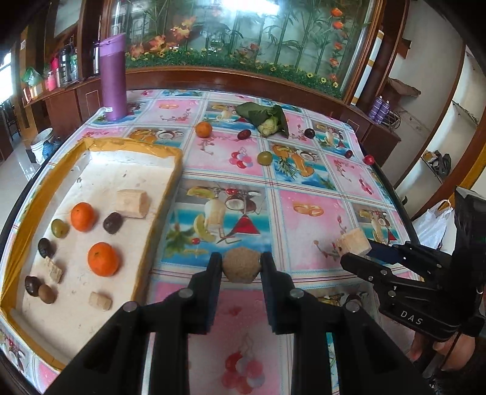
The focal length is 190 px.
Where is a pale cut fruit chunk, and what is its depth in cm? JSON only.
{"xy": [241, 264], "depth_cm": 11.0}
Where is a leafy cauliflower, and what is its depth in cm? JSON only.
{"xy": [269, 120], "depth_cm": 35.6}
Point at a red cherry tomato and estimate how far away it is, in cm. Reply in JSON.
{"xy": [368, 159], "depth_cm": 41.3}
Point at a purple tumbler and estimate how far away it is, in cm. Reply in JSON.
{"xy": [113, 77], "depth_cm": 26.3}
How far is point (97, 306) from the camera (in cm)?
12.0
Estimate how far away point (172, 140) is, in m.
0.313
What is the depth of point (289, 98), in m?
1.060
